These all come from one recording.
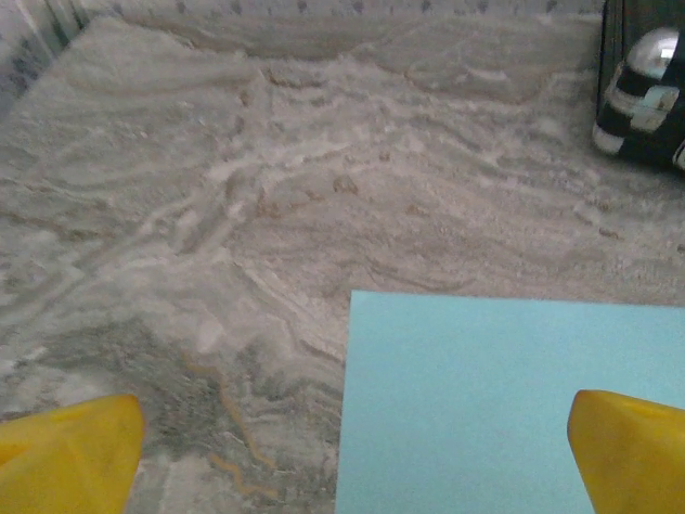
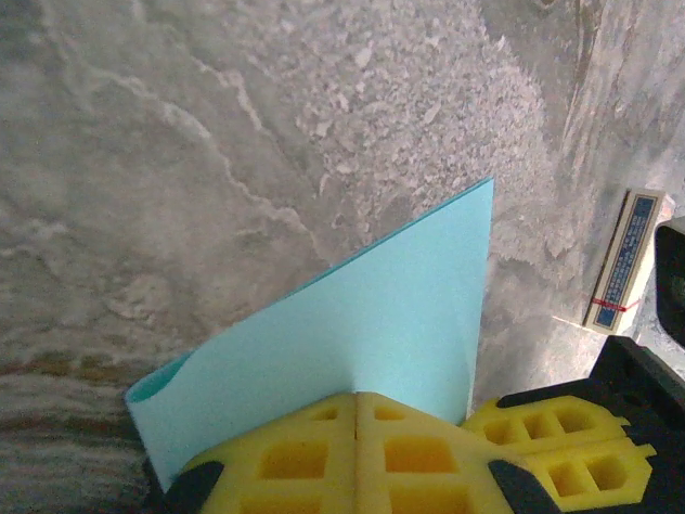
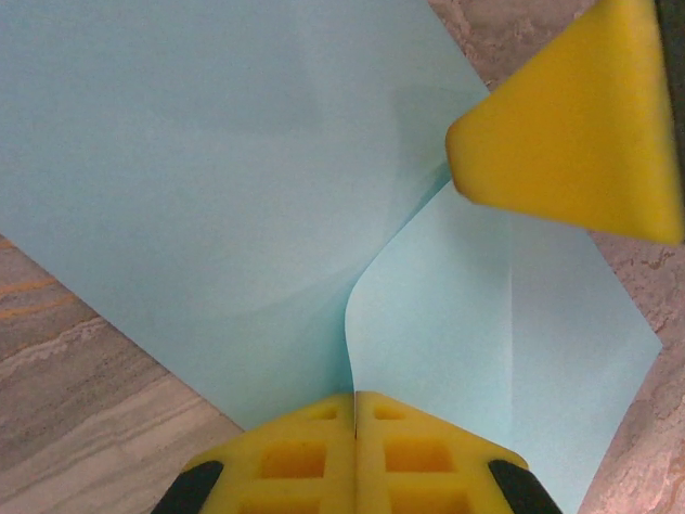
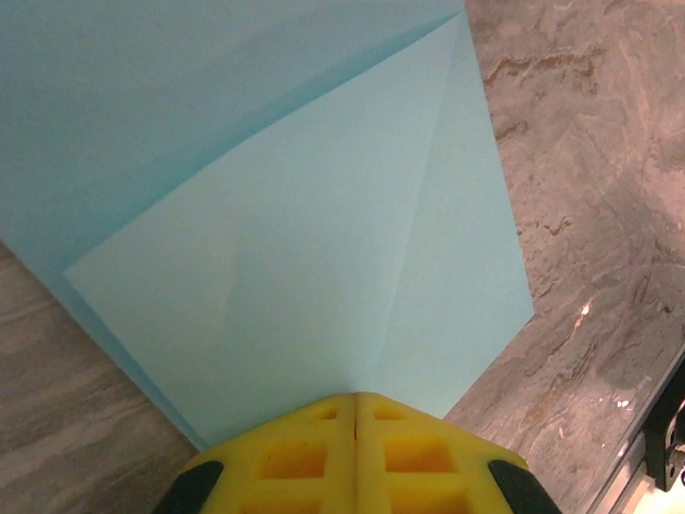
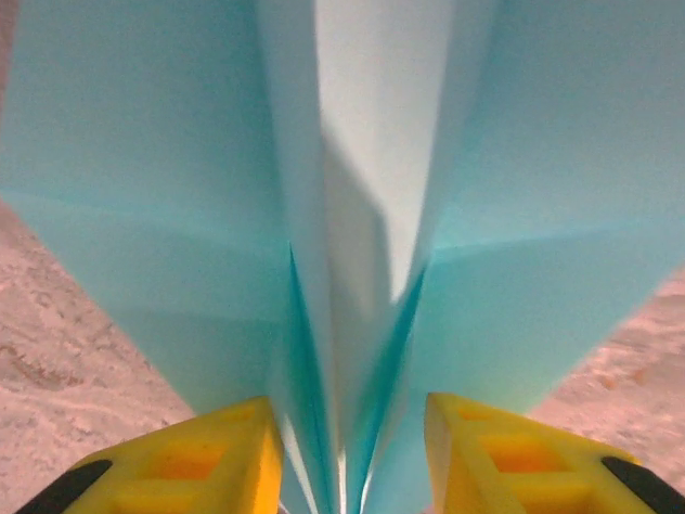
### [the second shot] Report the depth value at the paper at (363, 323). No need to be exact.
Approximately 9 cm.

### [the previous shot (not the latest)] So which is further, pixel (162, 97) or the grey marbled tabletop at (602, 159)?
The grey marbled tabletop at (602, 159).

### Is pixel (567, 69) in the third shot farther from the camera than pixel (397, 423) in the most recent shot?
No.

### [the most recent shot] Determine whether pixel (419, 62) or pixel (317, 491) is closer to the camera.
Pixel (419, 62).

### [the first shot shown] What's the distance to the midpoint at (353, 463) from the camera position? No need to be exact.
Approximately 15 cm.

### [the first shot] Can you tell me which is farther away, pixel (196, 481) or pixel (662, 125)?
Pixel (662, 125).

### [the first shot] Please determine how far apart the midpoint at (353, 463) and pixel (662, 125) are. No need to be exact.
Approximately 22 cm.

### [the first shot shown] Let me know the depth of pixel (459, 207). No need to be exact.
Approximately 23 cm.

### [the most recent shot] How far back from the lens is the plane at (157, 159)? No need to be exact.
Approximately 10 cm.

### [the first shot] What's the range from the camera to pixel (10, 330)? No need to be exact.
Approximately 19 cm.

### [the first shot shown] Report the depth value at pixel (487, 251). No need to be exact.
Approximately 21 cm.

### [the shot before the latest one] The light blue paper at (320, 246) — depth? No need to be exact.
Approximately 9 cm.

